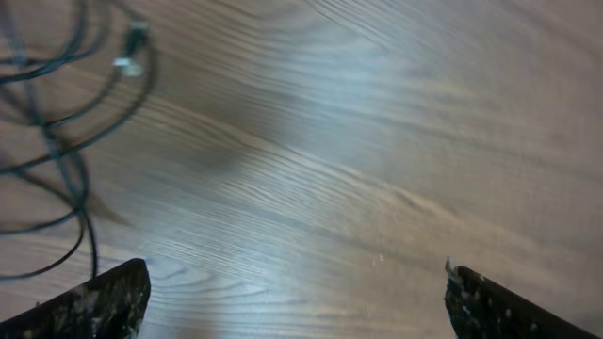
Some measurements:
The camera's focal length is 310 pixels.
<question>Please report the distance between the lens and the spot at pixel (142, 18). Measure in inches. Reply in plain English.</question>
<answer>Roughly 10.1 inches.</answer>
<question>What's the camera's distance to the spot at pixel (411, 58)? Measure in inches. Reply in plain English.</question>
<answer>Its depth is about 11.7 inches.</answer>
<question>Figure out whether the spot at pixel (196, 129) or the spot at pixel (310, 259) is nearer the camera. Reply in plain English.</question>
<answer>the spot at pixel (196, 129)</answer>
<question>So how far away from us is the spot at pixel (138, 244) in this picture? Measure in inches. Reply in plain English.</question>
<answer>About 12.3 inches from the camera.</answer>
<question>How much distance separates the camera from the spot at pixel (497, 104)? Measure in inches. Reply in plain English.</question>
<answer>Estimated at 12.6 inches.</answer>
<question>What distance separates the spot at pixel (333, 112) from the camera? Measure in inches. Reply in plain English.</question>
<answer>11.8 inches or so.</answer>
